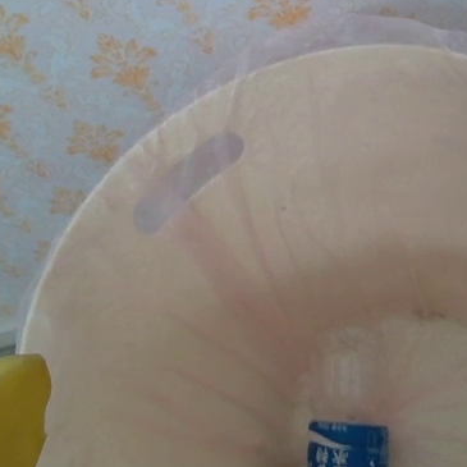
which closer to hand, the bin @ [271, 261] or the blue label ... The bin.
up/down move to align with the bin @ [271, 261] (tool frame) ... Down 150 mm.
